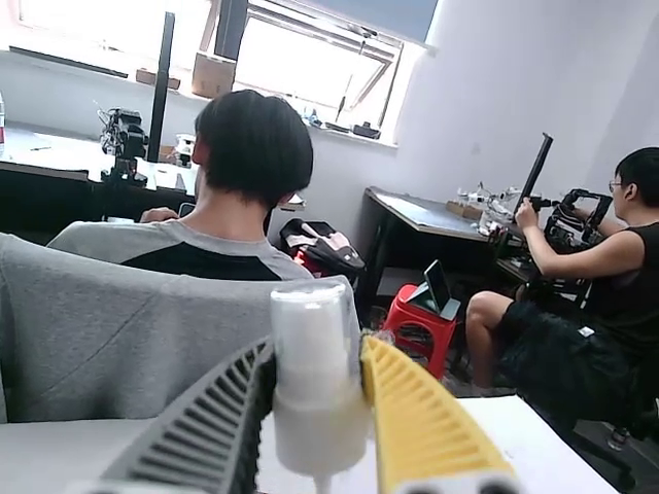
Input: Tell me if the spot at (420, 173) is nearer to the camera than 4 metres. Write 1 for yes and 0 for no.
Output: 1
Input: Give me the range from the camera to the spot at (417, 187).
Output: 2.40 metres
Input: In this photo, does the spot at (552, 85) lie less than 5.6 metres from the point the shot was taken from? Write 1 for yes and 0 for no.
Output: 1
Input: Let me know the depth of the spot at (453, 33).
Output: 2.12 metres
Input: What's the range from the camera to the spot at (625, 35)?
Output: 2.39 metres
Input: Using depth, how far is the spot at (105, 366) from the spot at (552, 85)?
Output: 2.54 metres
